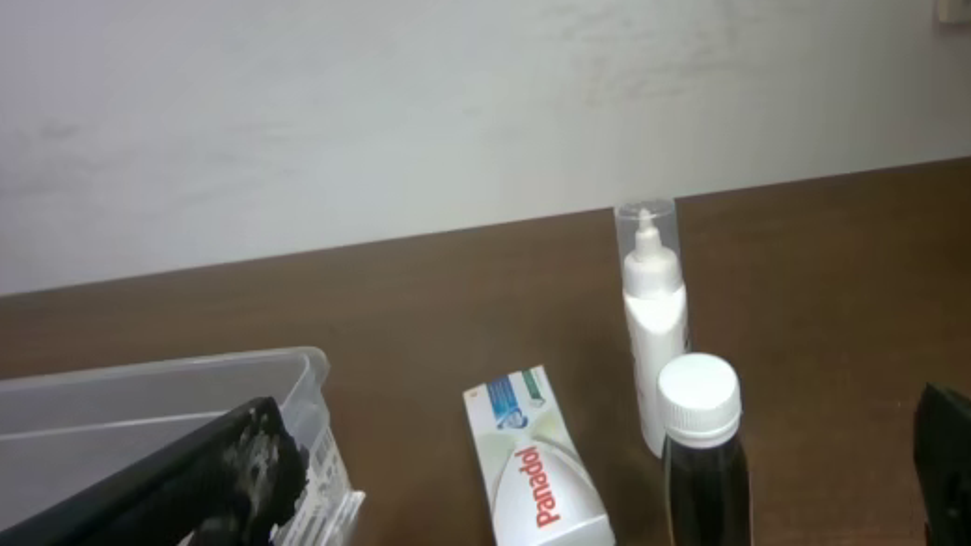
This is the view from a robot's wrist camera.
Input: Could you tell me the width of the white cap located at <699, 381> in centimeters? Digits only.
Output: 2.9
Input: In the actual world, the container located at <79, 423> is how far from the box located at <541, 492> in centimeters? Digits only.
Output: 26.4
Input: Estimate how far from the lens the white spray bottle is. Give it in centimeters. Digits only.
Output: 29.1
